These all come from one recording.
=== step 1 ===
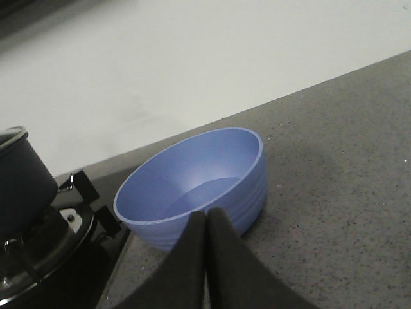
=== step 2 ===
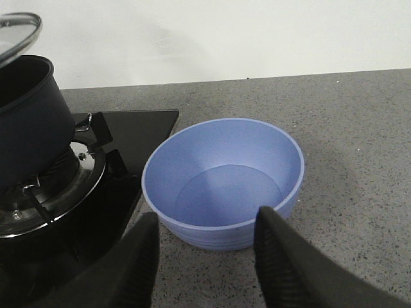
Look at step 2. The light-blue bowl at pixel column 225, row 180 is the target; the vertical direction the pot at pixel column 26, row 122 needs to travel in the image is down.
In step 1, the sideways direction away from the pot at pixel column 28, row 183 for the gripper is right.
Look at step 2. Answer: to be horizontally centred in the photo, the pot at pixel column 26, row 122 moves right.
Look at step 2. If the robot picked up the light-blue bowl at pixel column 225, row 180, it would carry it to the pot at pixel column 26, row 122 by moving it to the left in the frame.
